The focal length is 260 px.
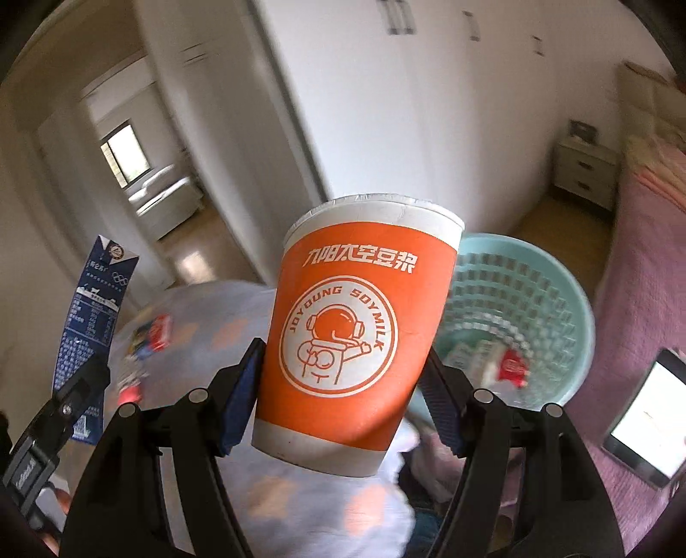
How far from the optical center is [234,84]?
1.892 feet

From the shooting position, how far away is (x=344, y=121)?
1.641 feet

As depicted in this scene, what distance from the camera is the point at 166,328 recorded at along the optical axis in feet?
1.158

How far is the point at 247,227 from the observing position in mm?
1095

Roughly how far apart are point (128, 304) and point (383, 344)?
2.696 m

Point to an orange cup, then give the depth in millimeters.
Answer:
(356, 335), 89 millimeters

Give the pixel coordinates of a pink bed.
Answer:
(643, 279)

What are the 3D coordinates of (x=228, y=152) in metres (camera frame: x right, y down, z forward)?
(-0.454, -0.502, 0.898)

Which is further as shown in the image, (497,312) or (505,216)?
(505,216)

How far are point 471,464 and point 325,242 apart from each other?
91 mm

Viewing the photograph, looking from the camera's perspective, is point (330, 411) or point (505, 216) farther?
point (505, 216)

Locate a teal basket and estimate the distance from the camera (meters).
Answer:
(536, 300), 0.305 meters

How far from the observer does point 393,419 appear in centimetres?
8.9

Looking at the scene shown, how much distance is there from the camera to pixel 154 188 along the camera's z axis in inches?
135.66

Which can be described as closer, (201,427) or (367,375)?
(201,427)

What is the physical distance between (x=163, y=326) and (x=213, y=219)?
9.863 ft

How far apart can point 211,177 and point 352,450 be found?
3.545 feet

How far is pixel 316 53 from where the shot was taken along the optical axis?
38.6 centimetres

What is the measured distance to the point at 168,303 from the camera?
1.324 ft

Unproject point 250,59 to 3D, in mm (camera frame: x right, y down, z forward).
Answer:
(-201, -473, 399)
